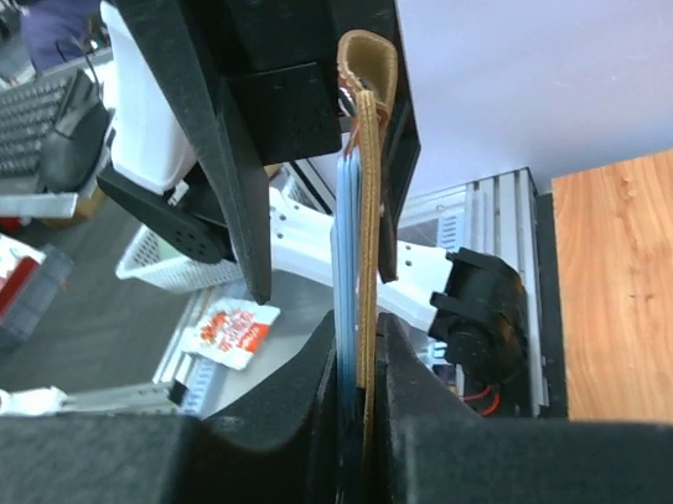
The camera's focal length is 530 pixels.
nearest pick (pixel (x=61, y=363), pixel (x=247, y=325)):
pixel (x=247, y=325)
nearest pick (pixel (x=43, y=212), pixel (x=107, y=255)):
pixel (x=43, y=212)
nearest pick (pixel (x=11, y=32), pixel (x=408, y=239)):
pixel (x=408, y=239)
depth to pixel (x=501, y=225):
68 centimeters
